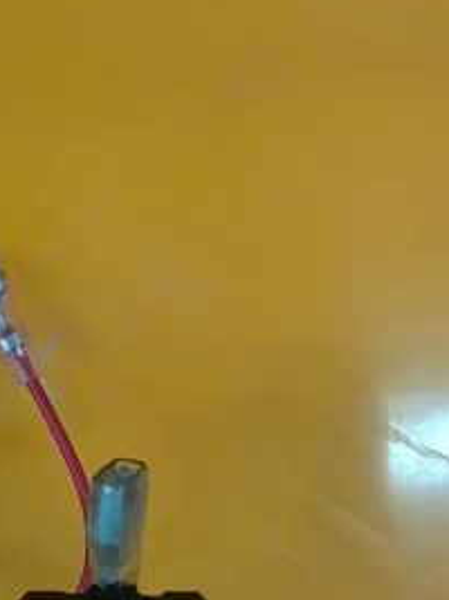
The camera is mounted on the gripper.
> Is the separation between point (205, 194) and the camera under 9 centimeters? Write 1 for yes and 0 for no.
0
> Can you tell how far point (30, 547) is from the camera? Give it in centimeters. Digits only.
16.8
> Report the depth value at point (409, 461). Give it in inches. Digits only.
6.9
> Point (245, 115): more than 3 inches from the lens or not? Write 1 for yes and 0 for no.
1
